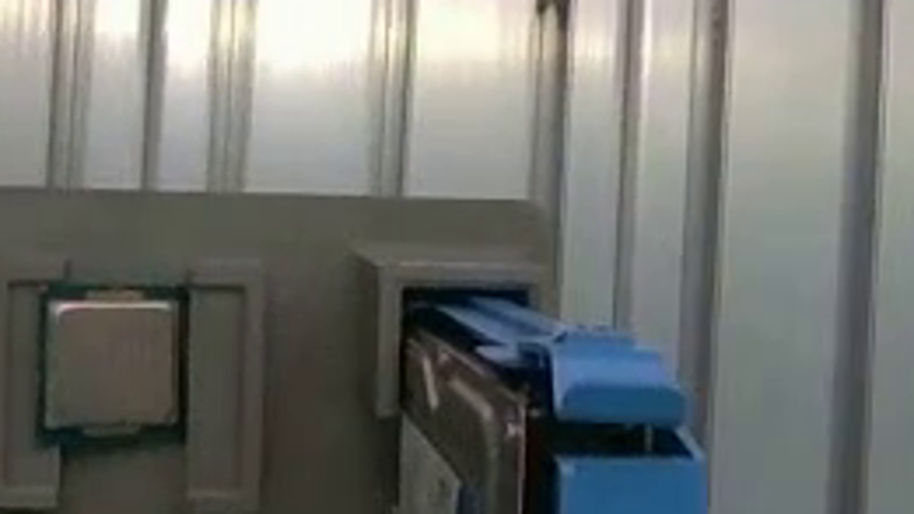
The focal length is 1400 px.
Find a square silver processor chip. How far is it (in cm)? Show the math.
Location: (106, 344)
Edge pixels: (112, 295), (112, 431)
Apparent size = 431 - 295 = 136 px
True size ≈ 3.2 cm
Depth = focal length * true size / apparent size = 1400 * 3.2 / 136 = 32.9 cm
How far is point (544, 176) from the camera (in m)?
0.353
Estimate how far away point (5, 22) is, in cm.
34.8
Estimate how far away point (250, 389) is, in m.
0.329
